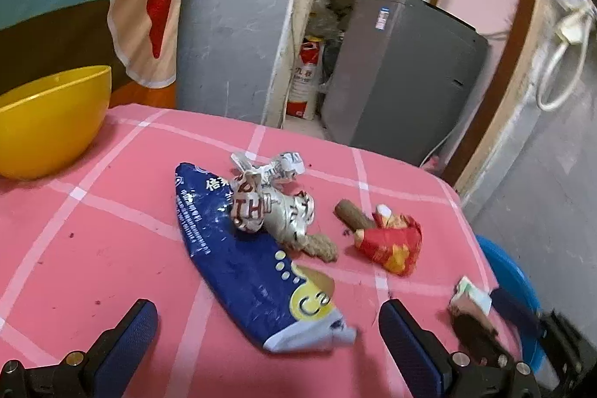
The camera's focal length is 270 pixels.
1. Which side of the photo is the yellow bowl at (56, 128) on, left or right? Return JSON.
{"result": "left"}
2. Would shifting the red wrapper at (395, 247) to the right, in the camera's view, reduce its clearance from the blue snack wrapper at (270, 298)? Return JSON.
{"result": "no"}
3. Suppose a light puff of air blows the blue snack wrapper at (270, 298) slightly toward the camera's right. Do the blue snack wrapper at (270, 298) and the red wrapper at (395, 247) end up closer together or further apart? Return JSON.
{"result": "closer together"}
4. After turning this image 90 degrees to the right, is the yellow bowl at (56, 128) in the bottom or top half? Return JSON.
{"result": "top"}
